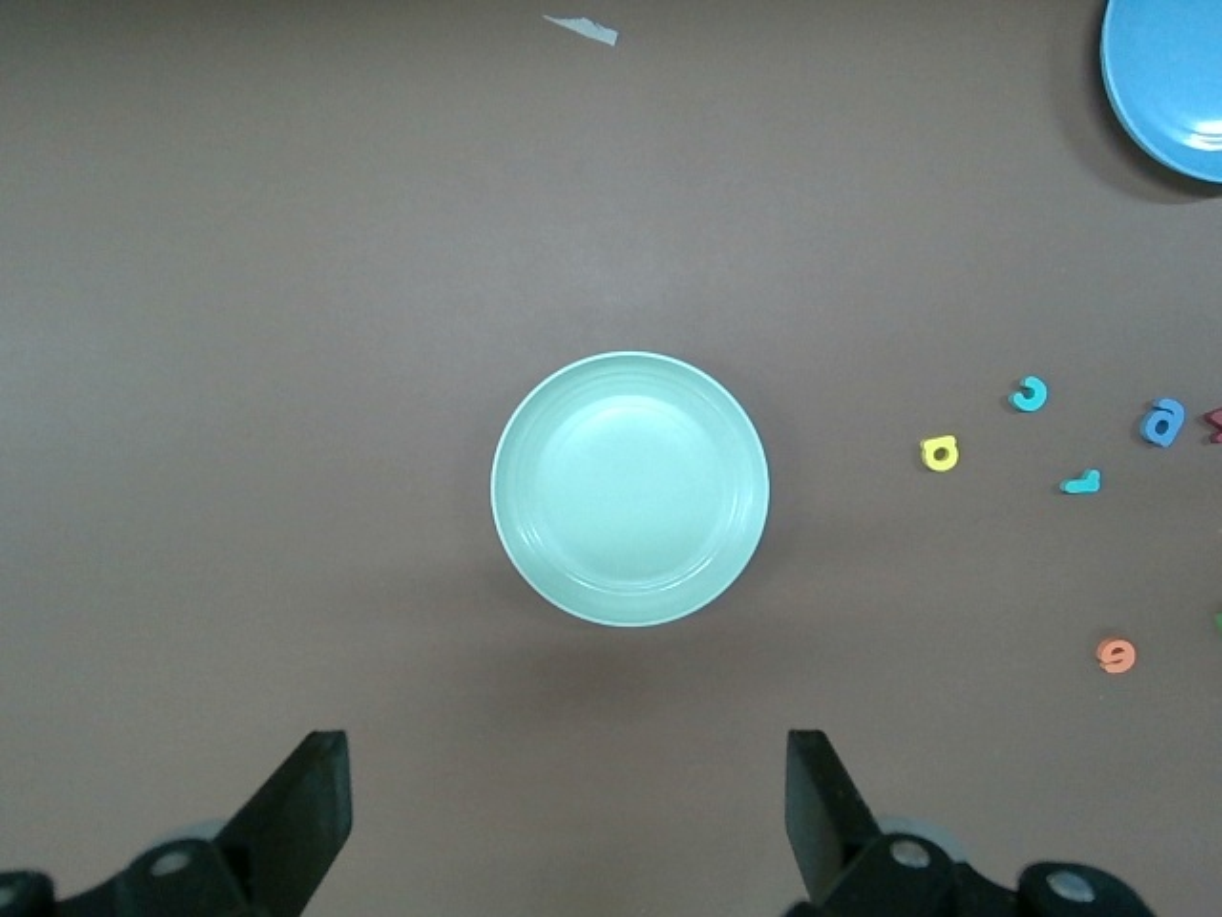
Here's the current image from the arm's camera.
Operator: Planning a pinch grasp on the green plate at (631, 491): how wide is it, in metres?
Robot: Approx. 0.197 metres.
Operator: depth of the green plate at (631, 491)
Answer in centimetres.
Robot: Approx. 54.6 centimetres.
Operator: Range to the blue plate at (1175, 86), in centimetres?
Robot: Approx. 51.7 centimetres.
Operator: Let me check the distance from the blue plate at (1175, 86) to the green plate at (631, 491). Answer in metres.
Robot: Approx. 0.478 metres.
